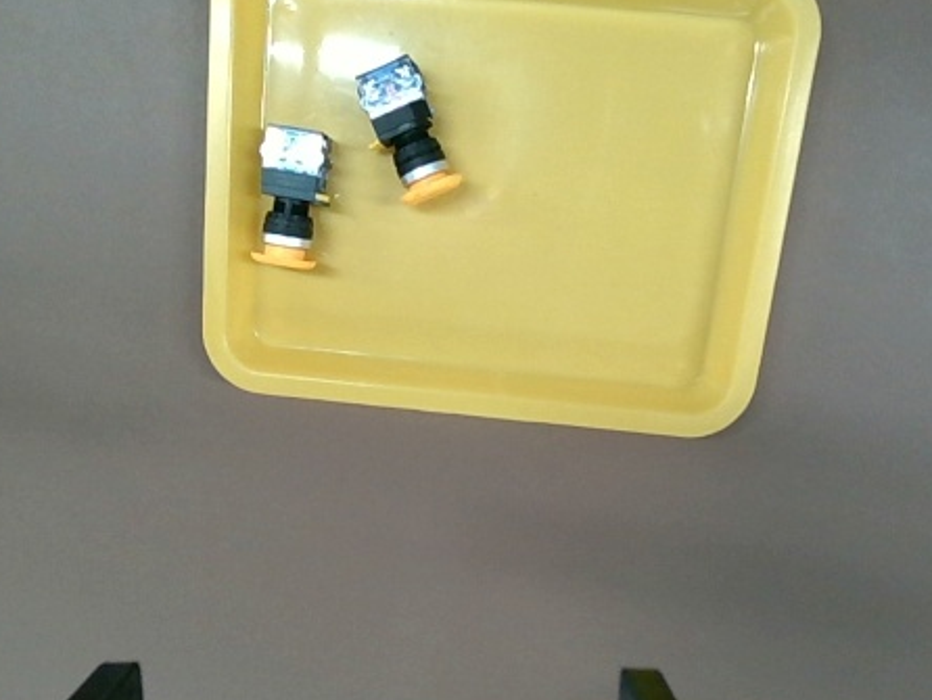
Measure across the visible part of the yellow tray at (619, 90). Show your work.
True size ≈ 33.3 cm
Opposite edges: (207, 152), (786, 204)
Size in pixels = sqrt((786 - 207)^2 + (204 - 152)^2) = 581 px
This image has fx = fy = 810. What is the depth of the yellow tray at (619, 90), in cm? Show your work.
Distance = focal length * true size / size in pixels = 810 * 33.3 / 581 = 46.4 cm
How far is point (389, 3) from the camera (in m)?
0.46
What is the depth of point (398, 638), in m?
0.55
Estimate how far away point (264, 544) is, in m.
0.54
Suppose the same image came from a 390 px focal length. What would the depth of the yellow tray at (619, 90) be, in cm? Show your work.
Distance = focal length * true size / size in pixels = 390 * 33.3 / 581 = 22.4 cm
